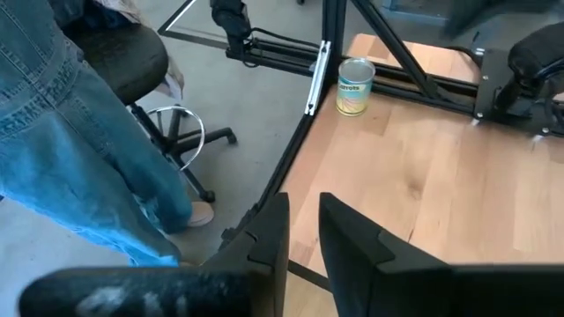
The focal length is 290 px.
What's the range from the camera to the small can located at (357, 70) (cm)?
It's roughly 55.7 cm from the lens.
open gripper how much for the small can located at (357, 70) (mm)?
That'd be about 60 mm.
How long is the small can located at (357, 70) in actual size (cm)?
It's about 11.7 cm long.
